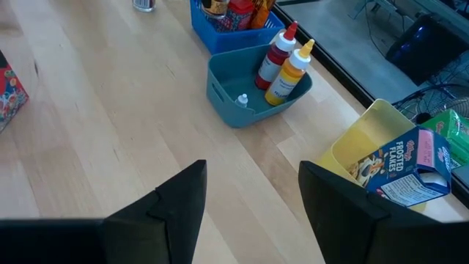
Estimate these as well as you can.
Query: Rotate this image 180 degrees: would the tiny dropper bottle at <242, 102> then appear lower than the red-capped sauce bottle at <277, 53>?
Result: No.
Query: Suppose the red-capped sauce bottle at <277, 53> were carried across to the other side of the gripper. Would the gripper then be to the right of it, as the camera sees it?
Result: Yes.
